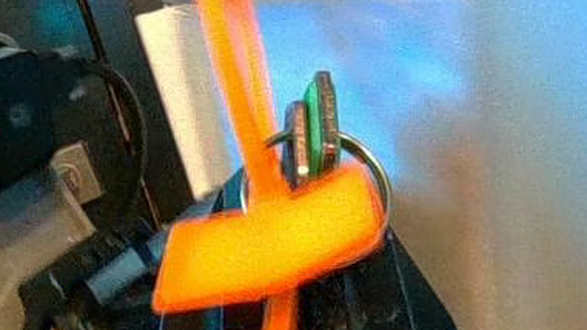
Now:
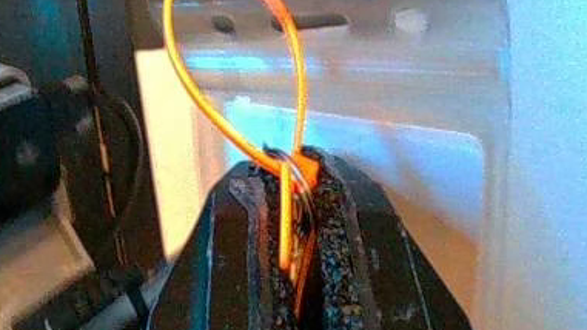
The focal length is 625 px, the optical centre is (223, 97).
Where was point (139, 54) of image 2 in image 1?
[139, 18]
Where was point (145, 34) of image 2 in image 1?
out of view
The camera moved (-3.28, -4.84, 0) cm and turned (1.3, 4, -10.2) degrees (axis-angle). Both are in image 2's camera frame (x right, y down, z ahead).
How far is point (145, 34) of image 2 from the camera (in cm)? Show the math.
Same point in image 1: out of view, so can't triangulate
Depth ≈ 71.6 cm
